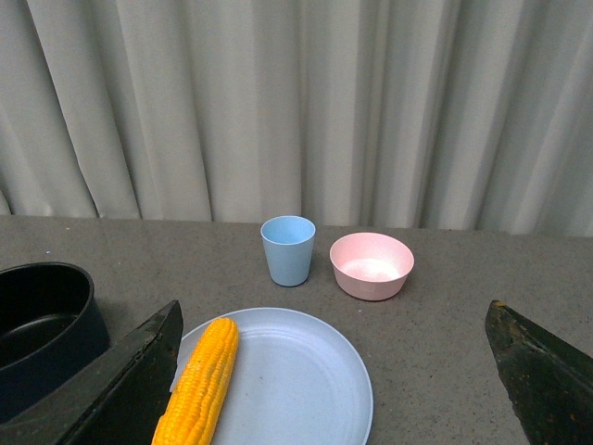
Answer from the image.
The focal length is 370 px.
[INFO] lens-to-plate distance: 38.7 centimeters
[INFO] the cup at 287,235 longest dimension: 10.5 centimeters
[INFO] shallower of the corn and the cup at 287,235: The corn
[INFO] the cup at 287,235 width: 6.4 centimeters
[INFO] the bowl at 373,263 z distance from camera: 57.6 centimeters
